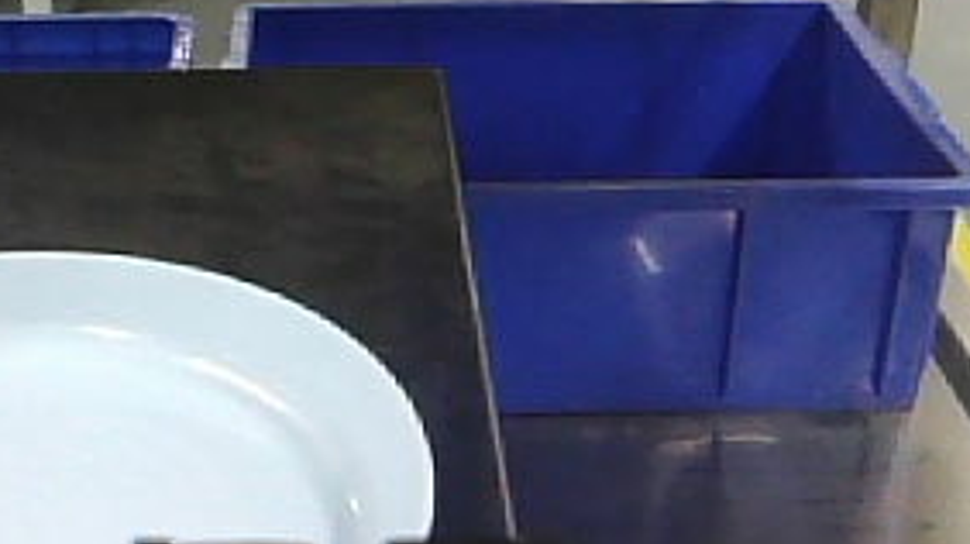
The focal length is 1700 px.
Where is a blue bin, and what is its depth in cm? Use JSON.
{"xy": [720, 191], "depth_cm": 107.6}
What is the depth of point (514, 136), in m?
1.263
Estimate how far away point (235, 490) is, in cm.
32.0
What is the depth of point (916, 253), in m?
1.109
